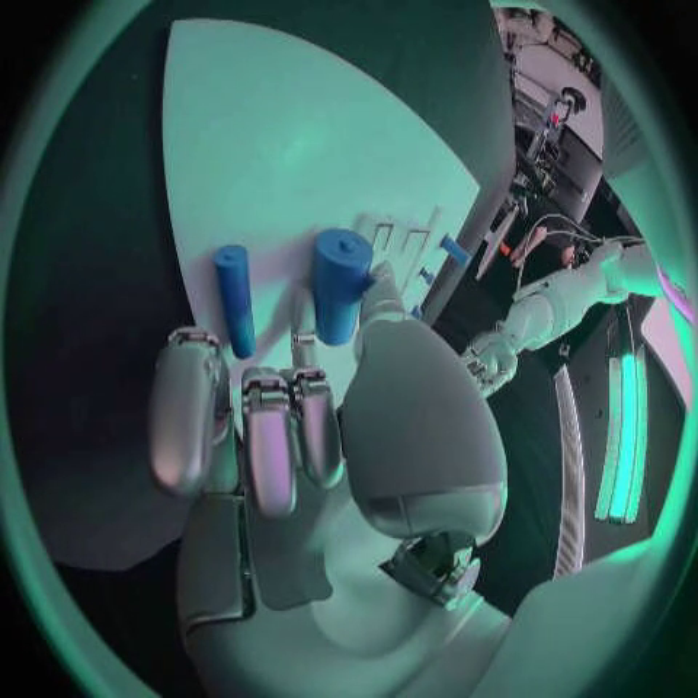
The distance from the camera to the spot at x=407, y=202 comes out to 15 cm.
The spot at x=311, y=258 is at a depth of 12 cm.
From the lens, the spot at x=188, y=320 is about 8 cm away.
The depth of the spot at x=230, y=295 is 7 cm.
The distance separating the spot at x=503, y=218 and the spot at x=221, y=226 is roughly 194 cm.
For the spot at x=503, y=218 versus the spot at x=202, y=277, closer to the camera is the spot at x=202, y=277.
From the look of it, the spot at x=221, y=226 is 7 cm from the camera.
